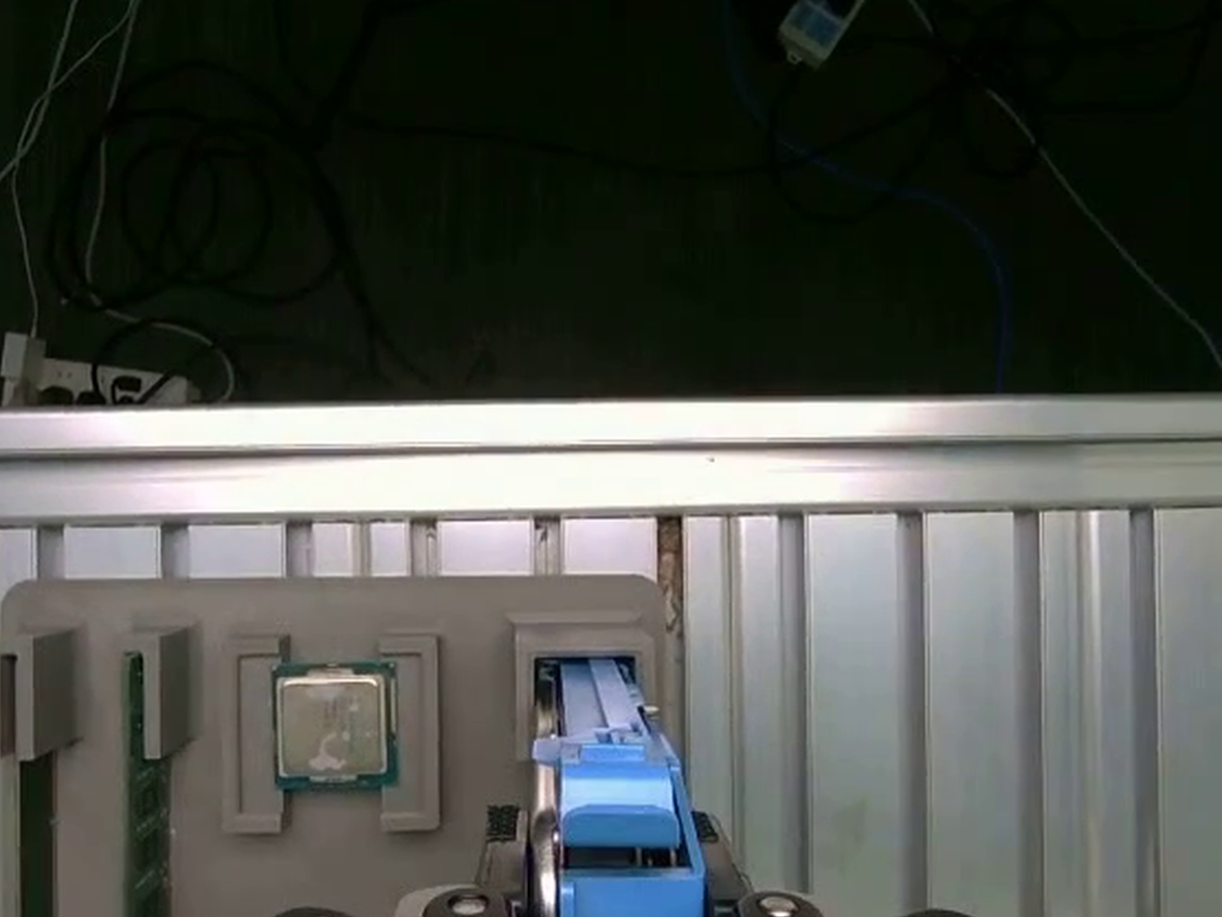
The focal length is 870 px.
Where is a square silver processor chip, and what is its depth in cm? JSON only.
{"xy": [332, 720], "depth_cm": 25.9}
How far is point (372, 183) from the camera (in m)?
1.126
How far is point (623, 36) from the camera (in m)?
1.133
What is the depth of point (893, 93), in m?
1.146
